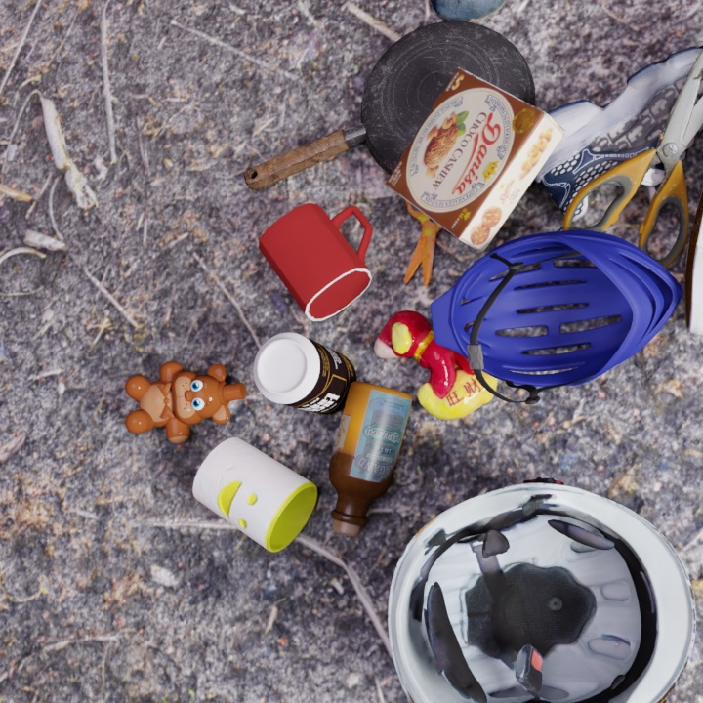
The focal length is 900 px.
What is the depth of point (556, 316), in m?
0.76
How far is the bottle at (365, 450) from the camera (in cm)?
93.8
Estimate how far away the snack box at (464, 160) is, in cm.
89.9
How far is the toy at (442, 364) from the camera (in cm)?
94.1
